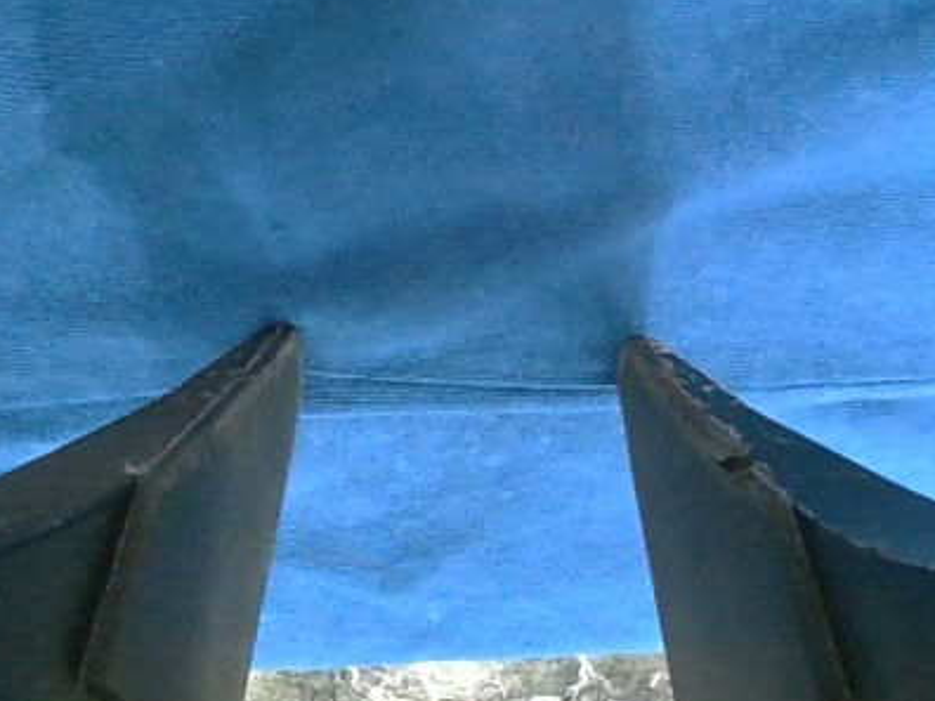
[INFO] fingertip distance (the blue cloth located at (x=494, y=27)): 0.053 m
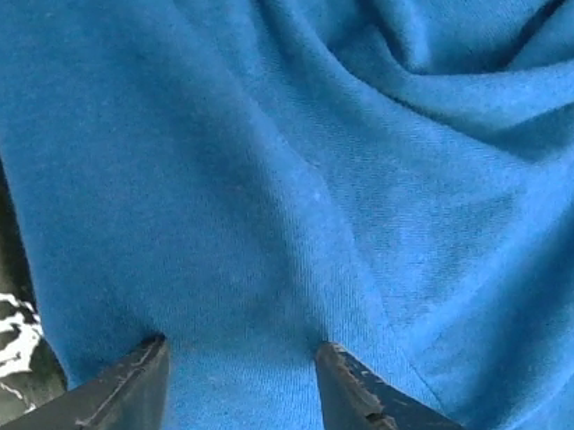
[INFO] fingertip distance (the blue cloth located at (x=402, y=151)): 0.070 m
